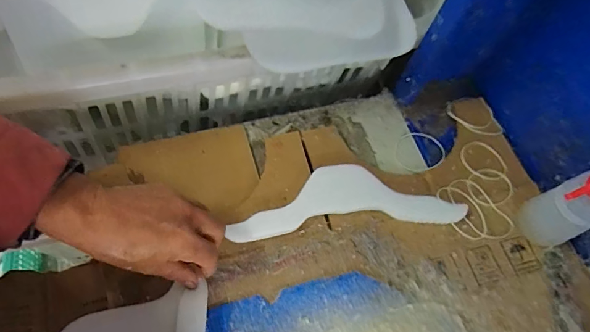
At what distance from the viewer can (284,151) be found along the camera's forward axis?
46.6 centimetres

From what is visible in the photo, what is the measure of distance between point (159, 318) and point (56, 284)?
0.117 metres

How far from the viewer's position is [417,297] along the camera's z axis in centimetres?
41.2

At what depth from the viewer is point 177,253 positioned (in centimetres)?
31.4

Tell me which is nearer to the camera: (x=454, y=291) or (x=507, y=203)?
(x=454, y=291)

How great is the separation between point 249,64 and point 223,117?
151 millimetres

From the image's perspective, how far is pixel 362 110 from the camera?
53.0 cm

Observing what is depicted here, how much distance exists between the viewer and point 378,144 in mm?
507

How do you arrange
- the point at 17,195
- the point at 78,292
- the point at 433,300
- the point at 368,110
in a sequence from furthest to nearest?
the point at 368,110 → the point at 433,300 → the point at 78,292 → the point at 17,195

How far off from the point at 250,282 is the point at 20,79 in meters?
0.291

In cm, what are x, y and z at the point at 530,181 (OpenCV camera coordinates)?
(27.3, 2.0, 50.6)

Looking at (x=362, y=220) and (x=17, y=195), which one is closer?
(x=17, y=195)

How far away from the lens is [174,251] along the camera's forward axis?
31.1 cm

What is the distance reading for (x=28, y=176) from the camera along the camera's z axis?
26.6 centimetres

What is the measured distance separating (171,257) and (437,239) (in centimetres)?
28.8

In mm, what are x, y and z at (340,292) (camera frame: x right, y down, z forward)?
(45, 127, 399)

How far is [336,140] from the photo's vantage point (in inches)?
18.97

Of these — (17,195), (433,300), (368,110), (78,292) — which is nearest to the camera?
(17,195)

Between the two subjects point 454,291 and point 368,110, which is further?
point 368,110

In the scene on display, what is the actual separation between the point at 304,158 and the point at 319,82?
0.140 m

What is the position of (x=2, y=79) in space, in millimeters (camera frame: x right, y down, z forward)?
(-266, -79, 341)

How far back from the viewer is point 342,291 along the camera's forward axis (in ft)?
1.311

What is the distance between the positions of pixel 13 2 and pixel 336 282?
42.1 cm
